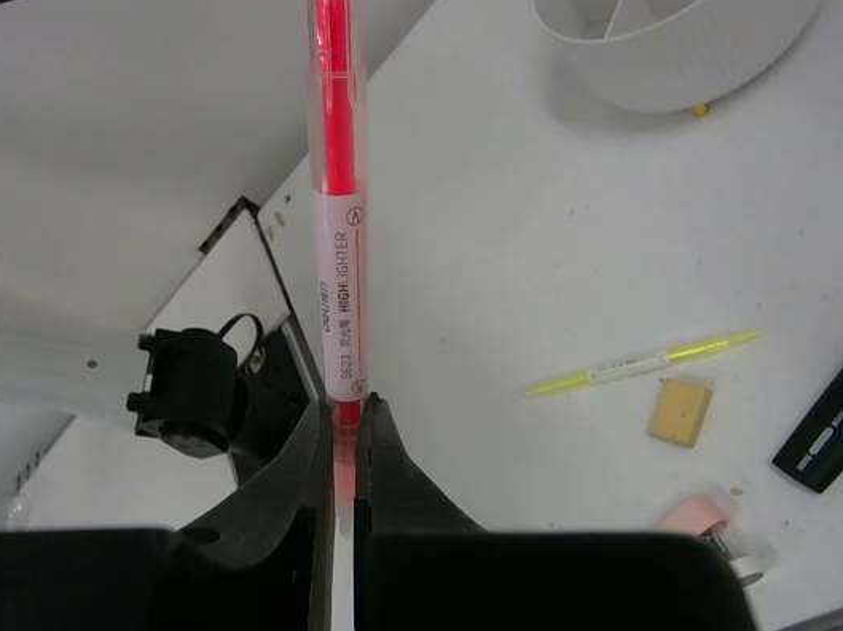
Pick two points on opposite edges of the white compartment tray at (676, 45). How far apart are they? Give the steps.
Physical span: about 14.2 cm
Edge pixels: (544, 30), (805, 30)
Apparent span = 805 - 544 = 261 px
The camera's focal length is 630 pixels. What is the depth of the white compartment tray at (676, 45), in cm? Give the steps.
Depth = focal length * physical span / apparent span = 630 * 14.2 / 261 = 34.3 cm
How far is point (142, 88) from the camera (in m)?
0.64
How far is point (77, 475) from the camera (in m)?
0.83
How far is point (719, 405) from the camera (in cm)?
32.9
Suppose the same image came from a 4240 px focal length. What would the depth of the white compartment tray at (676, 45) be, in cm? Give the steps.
Depth = focal length * physical span / apparent span = 4240 * 14.2 / 261 = 230.7 cm
